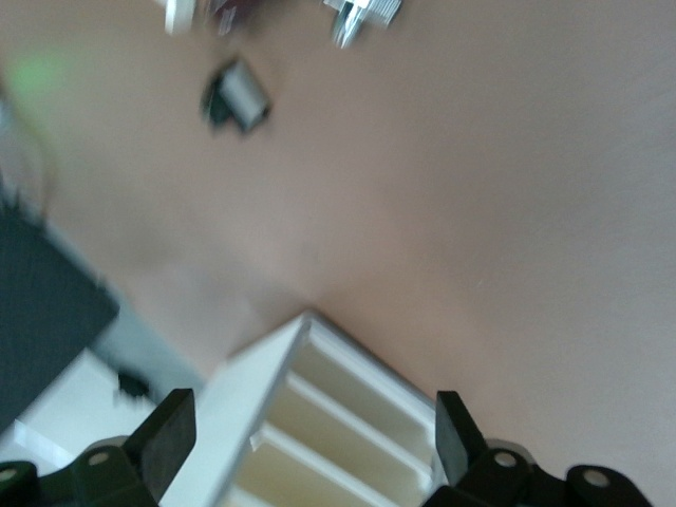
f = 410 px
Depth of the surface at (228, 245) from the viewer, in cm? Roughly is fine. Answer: 51 centimetres
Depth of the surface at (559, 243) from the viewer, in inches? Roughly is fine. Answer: 13 inches
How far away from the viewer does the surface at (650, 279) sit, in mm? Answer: 324 millimetres
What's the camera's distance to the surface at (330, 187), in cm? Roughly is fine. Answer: 39 centimetres
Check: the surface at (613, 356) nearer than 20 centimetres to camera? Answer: No
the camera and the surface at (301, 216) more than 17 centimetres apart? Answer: Yes
